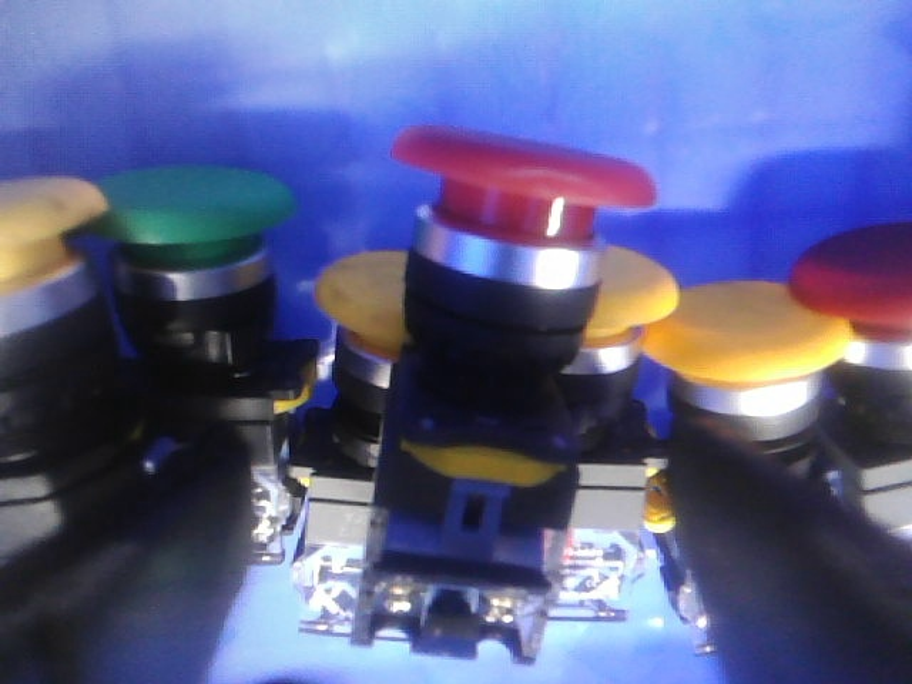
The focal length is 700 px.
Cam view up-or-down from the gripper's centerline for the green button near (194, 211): Up.
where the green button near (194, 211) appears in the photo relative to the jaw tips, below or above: Above.
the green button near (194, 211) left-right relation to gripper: Left.
